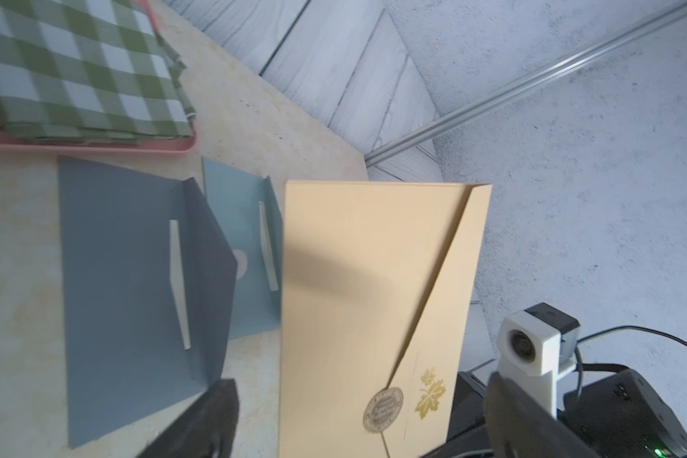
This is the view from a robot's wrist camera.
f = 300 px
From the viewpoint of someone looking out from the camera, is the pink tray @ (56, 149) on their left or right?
left
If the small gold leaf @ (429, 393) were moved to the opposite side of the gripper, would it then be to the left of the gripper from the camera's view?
yes
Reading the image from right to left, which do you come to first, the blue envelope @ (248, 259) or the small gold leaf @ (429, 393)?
the small gold leaf
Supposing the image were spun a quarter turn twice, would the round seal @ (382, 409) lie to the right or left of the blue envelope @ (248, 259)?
left
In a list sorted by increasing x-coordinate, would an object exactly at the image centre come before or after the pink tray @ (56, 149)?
after
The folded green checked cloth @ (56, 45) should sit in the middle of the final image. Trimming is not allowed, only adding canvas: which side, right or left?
left
